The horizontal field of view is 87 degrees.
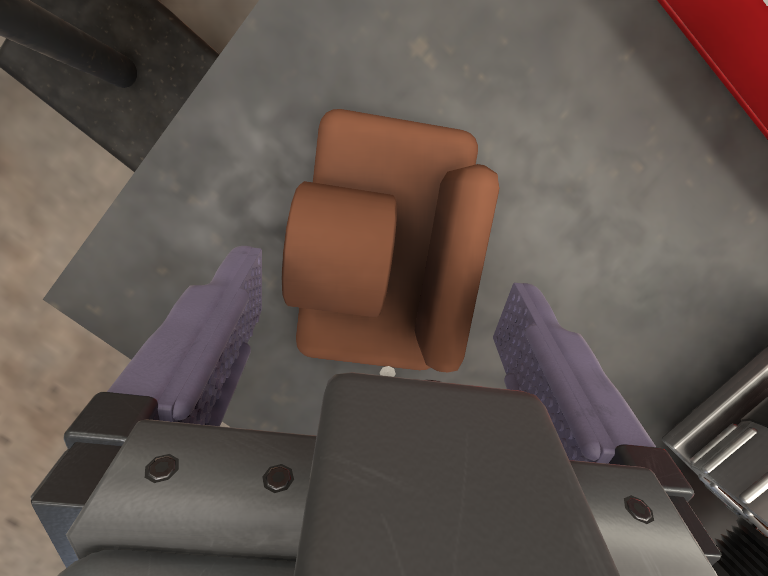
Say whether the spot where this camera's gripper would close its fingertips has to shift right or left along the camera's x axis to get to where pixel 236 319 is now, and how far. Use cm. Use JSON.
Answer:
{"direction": "left", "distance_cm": 4.2}

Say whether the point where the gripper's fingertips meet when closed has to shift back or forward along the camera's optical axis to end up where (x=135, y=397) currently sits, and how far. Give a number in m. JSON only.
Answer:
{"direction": "back", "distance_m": 0.076}

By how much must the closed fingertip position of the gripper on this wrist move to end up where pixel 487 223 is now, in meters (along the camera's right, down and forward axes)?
(0.041, -0.029, 0.004)

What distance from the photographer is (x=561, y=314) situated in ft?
0.794

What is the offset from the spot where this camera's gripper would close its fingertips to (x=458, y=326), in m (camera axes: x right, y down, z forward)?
(0.031, 0.013, 0.011)

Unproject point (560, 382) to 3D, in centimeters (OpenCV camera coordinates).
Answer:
(4.8, 2.6, 11.0)

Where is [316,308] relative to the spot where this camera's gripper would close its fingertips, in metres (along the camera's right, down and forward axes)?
(-0.031, 0.006, 0.021)

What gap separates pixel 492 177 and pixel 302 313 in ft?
0.383

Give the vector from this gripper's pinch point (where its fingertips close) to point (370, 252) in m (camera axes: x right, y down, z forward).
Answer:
(-0.006, -0.017, 0.001)

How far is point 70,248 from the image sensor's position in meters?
1.067

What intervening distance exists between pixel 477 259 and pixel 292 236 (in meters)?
0.075

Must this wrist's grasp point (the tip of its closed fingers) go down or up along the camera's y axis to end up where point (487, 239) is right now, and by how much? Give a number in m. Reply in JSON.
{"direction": "up", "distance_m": 0.023}

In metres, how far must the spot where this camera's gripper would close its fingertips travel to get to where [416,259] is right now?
0.054

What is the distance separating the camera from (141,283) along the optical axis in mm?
224

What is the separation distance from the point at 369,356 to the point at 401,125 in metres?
0.119

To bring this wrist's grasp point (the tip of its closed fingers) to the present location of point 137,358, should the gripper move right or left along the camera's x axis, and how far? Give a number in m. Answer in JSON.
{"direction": "left", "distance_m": 0.057}

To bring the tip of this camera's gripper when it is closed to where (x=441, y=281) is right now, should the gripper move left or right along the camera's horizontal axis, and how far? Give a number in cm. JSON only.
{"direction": "right", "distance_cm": 2.4}

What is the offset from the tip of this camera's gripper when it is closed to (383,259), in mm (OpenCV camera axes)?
(-1, -14, 2)

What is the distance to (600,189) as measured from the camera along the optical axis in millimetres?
226

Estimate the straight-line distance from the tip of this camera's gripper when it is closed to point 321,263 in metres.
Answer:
0.028
